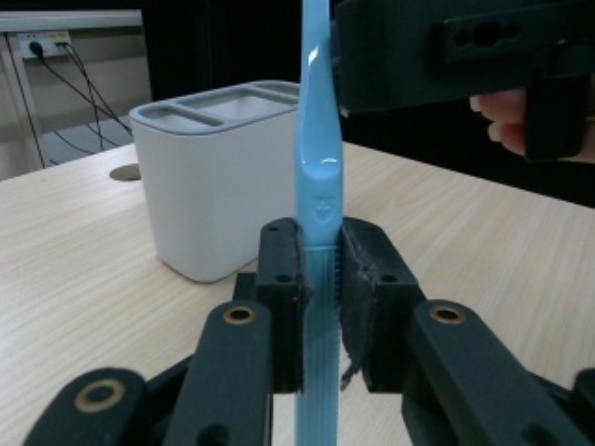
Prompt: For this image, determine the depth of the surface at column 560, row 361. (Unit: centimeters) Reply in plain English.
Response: The camera is separated from the surface at column 560, row 361 by 24.2 centimeters.

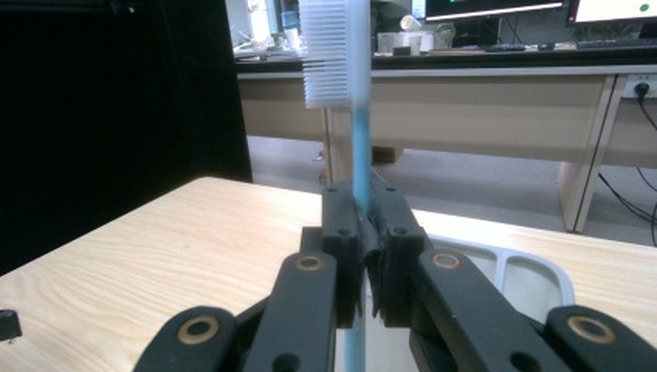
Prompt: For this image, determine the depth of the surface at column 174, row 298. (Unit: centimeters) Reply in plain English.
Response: The camera is separated from the surface at column 174, row 298 by 37.2 centimeters.

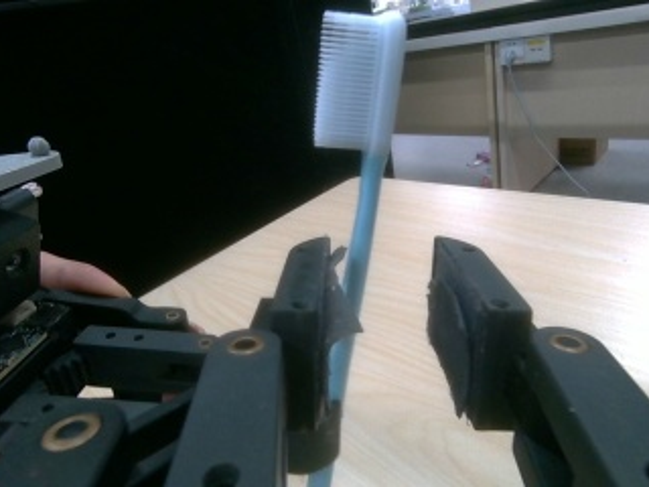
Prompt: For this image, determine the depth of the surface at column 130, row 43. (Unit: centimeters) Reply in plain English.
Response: The camera is separated from the surface at column 130, row 43 by 113.3 centimeters.

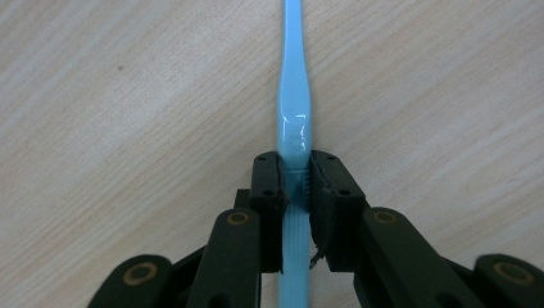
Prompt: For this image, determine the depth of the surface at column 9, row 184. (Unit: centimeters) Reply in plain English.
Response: The camera is separated from the surface at column 9, row 184 by 10.5 centimeters.

